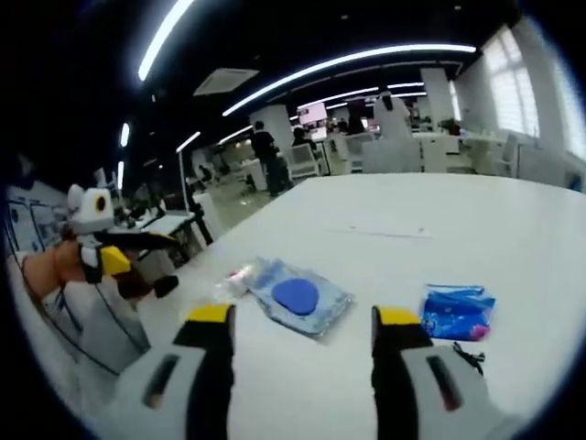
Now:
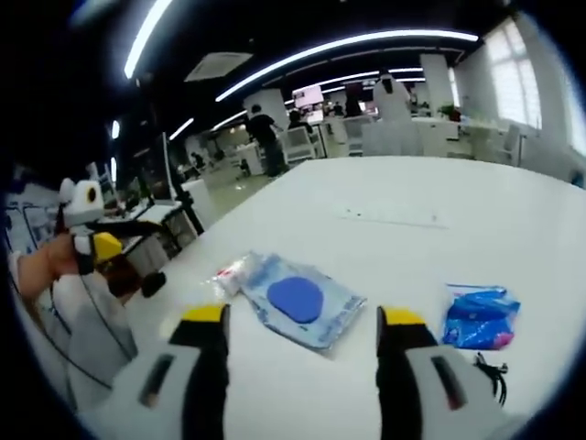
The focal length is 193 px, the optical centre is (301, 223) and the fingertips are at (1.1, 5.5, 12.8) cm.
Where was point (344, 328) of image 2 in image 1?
[334, 317]
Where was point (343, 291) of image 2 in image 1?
[336, 290]
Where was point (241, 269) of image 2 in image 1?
[249, 271]
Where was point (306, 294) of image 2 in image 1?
[304, 292]
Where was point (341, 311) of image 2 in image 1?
[332, 304]
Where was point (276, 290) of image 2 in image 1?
[280, 289]
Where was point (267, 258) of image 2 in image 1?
[273, 263]
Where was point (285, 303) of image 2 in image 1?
[286, 300]
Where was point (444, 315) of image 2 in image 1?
[422, 309]
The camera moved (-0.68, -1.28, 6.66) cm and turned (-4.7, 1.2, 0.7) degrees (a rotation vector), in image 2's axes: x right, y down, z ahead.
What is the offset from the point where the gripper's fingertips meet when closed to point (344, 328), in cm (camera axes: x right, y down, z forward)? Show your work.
Match in image 1: (334, 317)
Lens distortion: large, but it has little effect on this depth
With the camera's turn undone = (334, 317) rotated by (4.7, -1.2, -0.7) degrees = (330, 297)
Parallax in y = 297 - 328 = -31 px
Pixels from centre = 297 - 223 = 74 px
Depth = (focal length × move down - pixels from centre × move ahead) / parallax = (193 × (-1.28) - 74 × 6.66) / (-31) = (-247.04 - 492.84) / (-31) = -739.88 / (-31) = 23.9 cm
Right of the camera ≈ 6.1 cm
Down from the camera ≈ 14.8 cm
From the fingertips = (right, down, depth) - fingertips = (6.1, 14.8, 23.9) - (1.1, 5.5, 12.8) = (5.0, 9.3, 11.1) cm
Would closing now pinch that exact spot? no
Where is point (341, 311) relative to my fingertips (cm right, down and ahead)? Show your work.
Match in image 1: (332, 304)
Lens distortion: small
With the camera's turn undone = (332, 304) rotated by (4.7, -1.2, -0.7) degrees = (328, 285)
Parallax in y = 285 - 311 = -26 px
Pixels from centre = 285 - 223 = 62 px
Depth = (focal length × move down - pixels from centre × move ahead) / parallax = (193 × (-1.28) - 62 × 6.66) / (-26) = (-247.04 - 412.92) / (-26) = -659.96 / (-26) = 25.4 cm
Right of the camera ≈ 5.8 cm
Down from the camera ≈ 12.6 cm
From the fingertips = (right, down, depth) - fingertips = (5.8, 12.6, 25.4) - (1.1, 5.5, 12.8) = (4.7, 7.1, 12.6) cm
Would closing now pinch that exact spot? no
